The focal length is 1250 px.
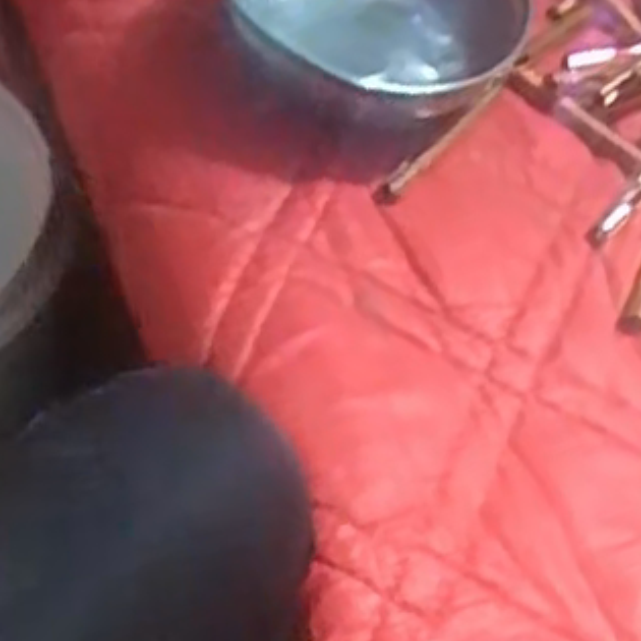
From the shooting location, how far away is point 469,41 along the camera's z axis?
1.939 ft

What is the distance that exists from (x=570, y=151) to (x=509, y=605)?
0.230 metres

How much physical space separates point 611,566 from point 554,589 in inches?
0.94

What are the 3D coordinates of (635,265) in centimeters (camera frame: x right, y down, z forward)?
(13.1, -2.2, 52.6)

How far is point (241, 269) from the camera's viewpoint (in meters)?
0.500

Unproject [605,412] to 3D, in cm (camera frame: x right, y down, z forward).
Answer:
(11.1, 3.6, 48.6)

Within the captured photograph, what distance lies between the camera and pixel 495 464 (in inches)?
18.04

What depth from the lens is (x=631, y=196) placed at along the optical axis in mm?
544

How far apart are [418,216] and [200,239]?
0.092 meters

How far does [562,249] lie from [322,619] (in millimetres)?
208

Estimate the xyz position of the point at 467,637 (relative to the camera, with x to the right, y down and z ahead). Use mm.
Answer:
(49, 105, 408)

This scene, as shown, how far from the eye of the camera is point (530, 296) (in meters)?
0.514

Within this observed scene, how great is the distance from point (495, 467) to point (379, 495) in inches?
1.93

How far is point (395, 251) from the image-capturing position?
51.9 cm

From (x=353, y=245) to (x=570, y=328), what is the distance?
0.094 meters

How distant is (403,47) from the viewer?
0.591 m

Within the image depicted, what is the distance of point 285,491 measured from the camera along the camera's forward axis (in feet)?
1.286

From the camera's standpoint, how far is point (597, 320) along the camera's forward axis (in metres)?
0.511
